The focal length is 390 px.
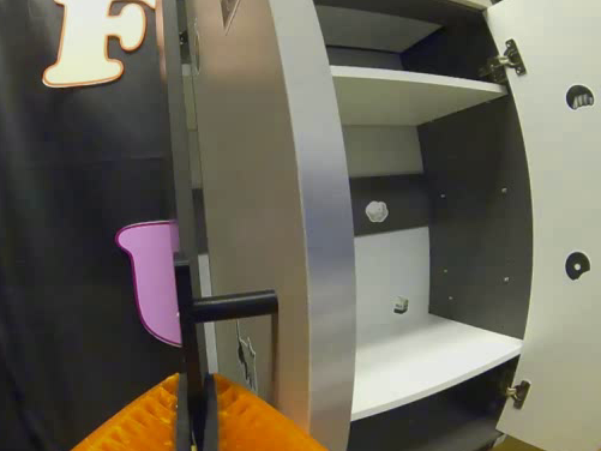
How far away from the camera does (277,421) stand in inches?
4.26

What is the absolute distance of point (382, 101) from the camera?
0.526 metres

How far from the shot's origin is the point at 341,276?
0.416 ft

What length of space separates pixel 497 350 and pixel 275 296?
1.765 feet

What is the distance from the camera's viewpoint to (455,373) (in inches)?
18.98

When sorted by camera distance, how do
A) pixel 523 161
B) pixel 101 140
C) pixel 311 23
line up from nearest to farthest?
pixel 311 23
pixel 523 161
pixel 101 140

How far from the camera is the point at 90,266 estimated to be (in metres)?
0.638

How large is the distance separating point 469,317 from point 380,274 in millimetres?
204

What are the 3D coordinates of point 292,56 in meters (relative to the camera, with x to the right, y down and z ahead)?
(0.000, -0.065, 0.121)

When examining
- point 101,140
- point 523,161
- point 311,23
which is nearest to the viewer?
point 311,23

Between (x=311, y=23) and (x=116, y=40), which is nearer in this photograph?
(x=311, y=23)

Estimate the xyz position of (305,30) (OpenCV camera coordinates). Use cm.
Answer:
(0.6, -8.0, 12.4)

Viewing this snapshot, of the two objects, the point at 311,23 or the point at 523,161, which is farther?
the point at 523,161

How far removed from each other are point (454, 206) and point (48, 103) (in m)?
0.802

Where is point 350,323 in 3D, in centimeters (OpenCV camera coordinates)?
(1.9, 3.8, 12.8)

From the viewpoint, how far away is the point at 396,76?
419mm

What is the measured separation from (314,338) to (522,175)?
52.6 cm

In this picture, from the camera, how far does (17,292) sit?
0.581 m

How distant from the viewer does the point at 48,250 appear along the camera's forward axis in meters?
0.604

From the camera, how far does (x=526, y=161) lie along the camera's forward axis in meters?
0.495

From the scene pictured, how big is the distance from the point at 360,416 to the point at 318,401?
376 millimetres

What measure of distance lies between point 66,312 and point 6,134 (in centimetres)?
42.1
